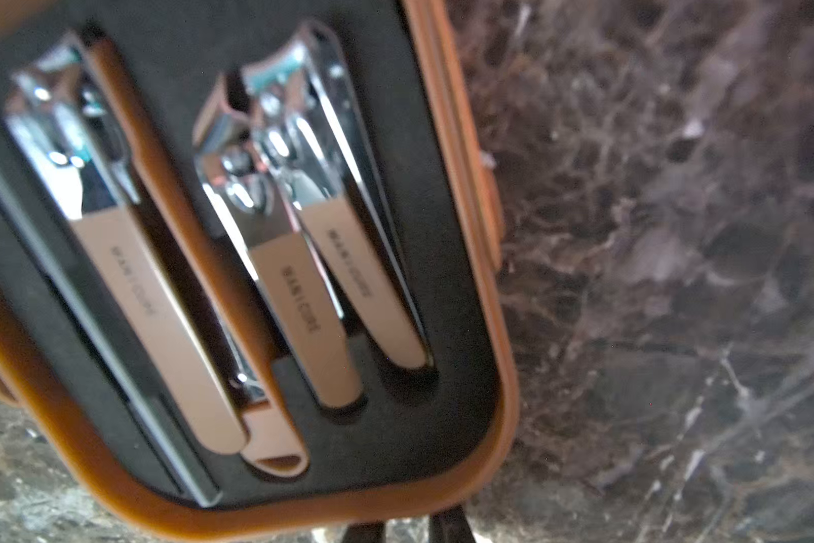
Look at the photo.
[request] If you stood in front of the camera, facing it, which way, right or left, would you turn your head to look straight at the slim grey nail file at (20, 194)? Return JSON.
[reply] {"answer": "right"}
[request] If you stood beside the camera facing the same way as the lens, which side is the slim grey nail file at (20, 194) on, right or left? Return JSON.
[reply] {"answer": "left"}
